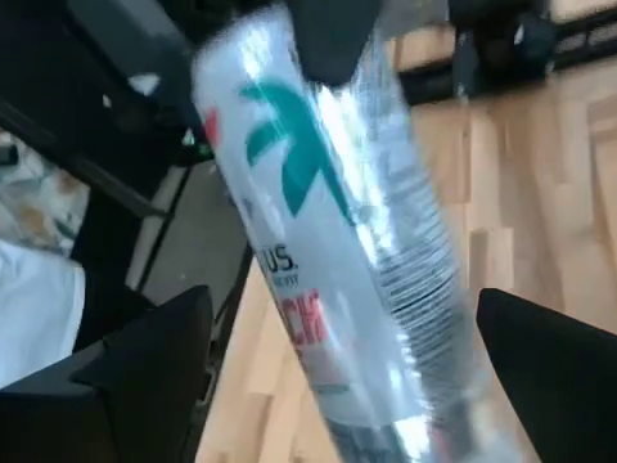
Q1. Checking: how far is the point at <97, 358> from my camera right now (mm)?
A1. The camera is 67 mm from the point at <97, 358>.

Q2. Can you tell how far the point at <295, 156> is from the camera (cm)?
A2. 11.4 cm, roughly.

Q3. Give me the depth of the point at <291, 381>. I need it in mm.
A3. Somewhere near 494 mm.

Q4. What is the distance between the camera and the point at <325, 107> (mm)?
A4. Its depth is about 113 mm.

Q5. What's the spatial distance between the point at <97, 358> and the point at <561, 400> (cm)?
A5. I'd say 8.2 cm.

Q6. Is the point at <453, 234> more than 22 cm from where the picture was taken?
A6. yes

